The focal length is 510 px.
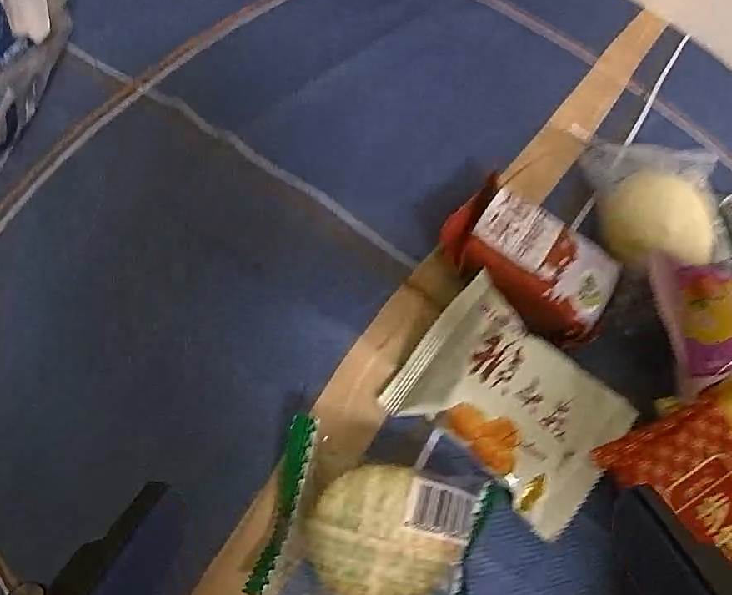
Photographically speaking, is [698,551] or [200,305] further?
[200,305]

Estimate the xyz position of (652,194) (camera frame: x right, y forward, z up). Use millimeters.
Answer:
(129, 204, 49)

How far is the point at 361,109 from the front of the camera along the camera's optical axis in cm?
25.5

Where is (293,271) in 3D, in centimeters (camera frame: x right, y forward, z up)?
(-3.0, 21.1, 1.1)

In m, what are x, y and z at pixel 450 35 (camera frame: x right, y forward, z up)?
(0.051, 0.294, 0.168)

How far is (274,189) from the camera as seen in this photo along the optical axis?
0.228 metres

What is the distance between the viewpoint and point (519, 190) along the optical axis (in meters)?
0.241

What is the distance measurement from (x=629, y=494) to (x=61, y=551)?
0.191 m

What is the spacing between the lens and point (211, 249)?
21.2 cm

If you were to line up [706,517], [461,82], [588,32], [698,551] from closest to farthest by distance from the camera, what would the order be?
[698,551] < [706,517] < [461,82] < [588,32]

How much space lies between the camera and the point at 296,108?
0.252 meters

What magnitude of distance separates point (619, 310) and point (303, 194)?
153mm

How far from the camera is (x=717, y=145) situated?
28.3 cm

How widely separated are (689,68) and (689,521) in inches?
13.89

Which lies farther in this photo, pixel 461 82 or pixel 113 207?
pixel 461 82

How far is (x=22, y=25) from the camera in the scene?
0.745 feet

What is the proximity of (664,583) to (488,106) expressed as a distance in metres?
0.251

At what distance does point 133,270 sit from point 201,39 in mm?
162

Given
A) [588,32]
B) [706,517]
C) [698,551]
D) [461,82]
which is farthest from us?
[588,32]

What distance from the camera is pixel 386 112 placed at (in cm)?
25.6

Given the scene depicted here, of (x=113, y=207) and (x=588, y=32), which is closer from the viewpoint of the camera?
(x=113, y=207)

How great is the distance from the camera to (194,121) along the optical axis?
0.800ft

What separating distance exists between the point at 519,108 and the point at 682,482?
21.2cm
